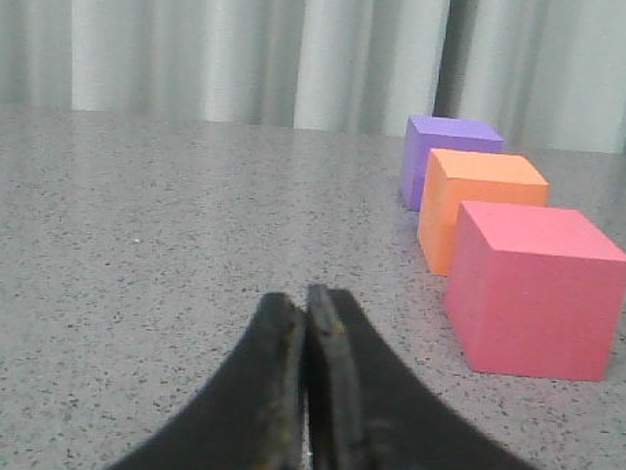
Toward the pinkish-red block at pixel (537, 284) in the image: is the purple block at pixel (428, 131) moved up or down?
Down

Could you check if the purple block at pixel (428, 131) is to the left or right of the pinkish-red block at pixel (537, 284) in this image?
Left

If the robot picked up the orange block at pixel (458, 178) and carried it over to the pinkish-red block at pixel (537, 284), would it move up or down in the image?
Down

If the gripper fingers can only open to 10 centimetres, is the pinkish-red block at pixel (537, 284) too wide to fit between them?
No

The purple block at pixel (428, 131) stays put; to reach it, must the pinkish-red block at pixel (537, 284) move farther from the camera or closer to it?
Farther

